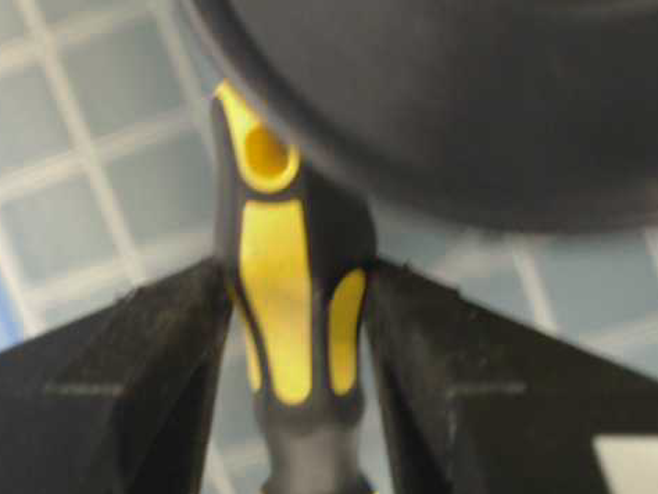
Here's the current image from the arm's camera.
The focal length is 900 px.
Of point <25, 297> and point <449, 300>, which one is farther from the camera?
point <25, 297>

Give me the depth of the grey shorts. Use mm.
can't see any grey shorts

Where in the image do you see the yellow-and-black handle, and how far from the camera (in mm)?
<292, 315>, 134 mm

I'm trying to figure out if point <189, 429> or point <183, 200> is closer to the camera. Which?
point <189, 429>

